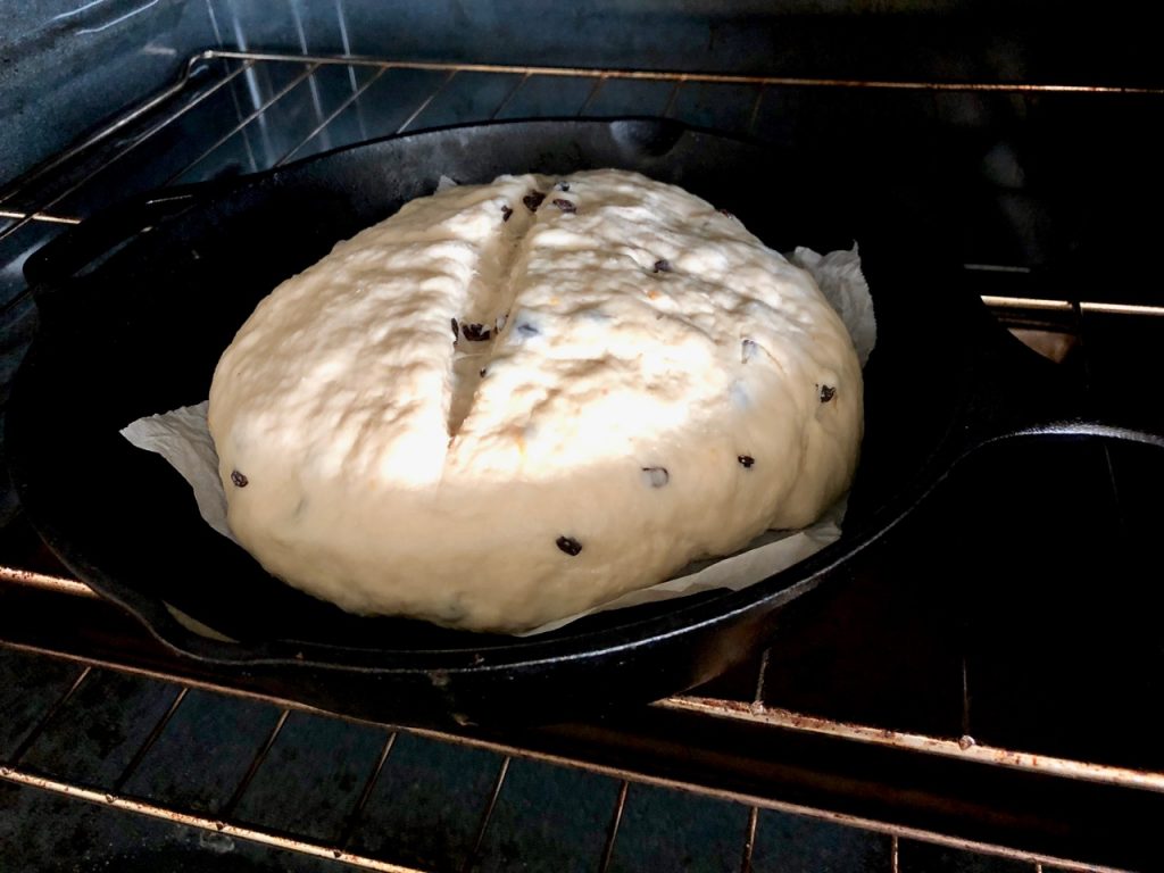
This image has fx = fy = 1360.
(1) Has point [930, 659] got more than 300 millimeters of space between it and the camera?
Solution: Yep
(2) is point [1117, 189] further away than 430 millimeters from cam
Solution: Yep
(3) How far does the camera sit from the skillet handle at [101, 237]?
Solution: 471 millimeters, roughly.
(4) Report the depth value at point [874, 667].
Solution: The camera is 459 millimeters from point [874, 667].
(5) Find the depth of point [474, 482].
Solution: 406 millimeters from the camera.
(6) Please compute the straight-line distance between the skillet handle at [101, 237] and point [474, 482].
Solution: I get 171 millimeters.
(7) Estimate, in the real 3D scene, the distance from point [1117, 189] to point [874, 667].
Solution: The distance is about 249 millimeters.
